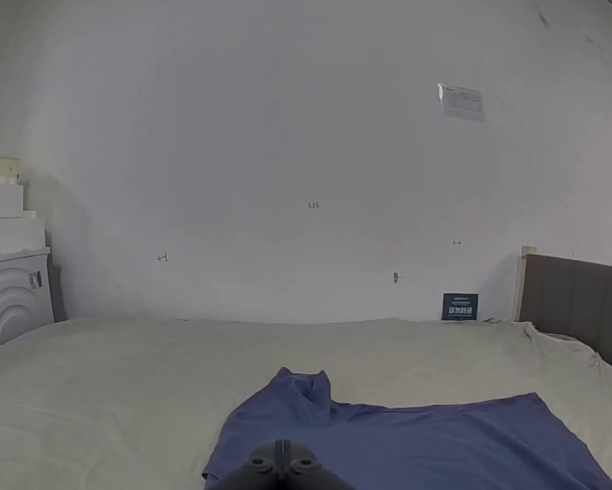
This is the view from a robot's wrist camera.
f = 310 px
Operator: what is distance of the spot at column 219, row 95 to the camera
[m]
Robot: Approximately 1.21 meters.
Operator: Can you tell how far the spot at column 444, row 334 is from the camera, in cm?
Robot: Estimated at 96 centimeters.
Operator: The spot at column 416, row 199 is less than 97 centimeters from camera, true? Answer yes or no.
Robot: No
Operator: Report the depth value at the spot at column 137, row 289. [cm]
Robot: The depth is 123 centimeters.
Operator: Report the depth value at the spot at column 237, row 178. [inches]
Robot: The depth is 48 inches.
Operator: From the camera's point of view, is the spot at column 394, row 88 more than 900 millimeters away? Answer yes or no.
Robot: Yes
